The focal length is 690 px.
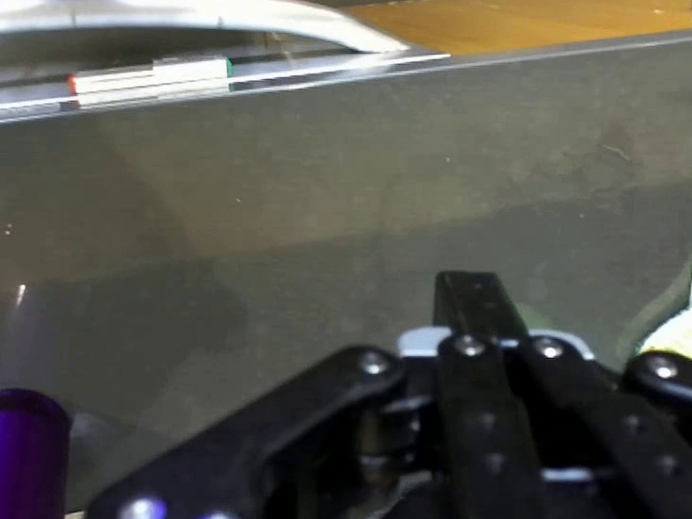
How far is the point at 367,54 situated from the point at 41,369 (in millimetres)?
312

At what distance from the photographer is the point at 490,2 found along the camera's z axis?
1.072m

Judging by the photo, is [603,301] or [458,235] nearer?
[458,235]

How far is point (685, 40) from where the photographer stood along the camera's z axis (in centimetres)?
46.8

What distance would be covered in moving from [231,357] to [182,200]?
12.1cm

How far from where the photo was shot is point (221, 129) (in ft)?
1.390

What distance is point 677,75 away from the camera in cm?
47.9

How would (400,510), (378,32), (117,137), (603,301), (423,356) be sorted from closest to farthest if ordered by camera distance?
1. (400,510)
2. (423,356)
3. (117,137)
4. (378,32)
5. (603,301)

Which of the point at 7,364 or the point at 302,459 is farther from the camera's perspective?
the point at 7,364

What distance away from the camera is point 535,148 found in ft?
1.572

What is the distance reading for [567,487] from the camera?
95mm

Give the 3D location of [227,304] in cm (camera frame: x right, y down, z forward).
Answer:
(-8.1, 3.1, 47.3)

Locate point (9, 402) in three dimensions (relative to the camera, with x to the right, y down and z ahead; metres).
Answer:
(-0.219, 0.093, 0.452)

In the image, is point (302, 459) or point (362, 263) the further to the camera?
point (362, 263)

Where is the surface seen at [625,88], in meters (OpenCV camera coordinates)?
(0.193, -0.118, 0.474)

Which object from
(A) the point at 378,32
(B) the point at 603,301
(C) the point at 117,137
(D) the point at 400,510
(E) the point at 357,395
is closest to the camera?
(D) the point at 400,510

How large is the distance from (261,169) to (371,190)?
7.6 centimetres

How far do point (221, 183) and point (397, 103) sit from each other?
124 mm

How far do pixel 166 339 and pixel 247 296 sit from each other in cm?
6.2

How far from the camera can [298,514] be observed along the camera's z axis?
10.2cm

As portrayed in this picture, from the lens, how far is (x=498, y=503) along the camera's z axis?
0.263 feet

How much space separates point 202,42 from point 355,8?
0.736 metres

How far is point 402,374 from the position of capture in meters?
0.121
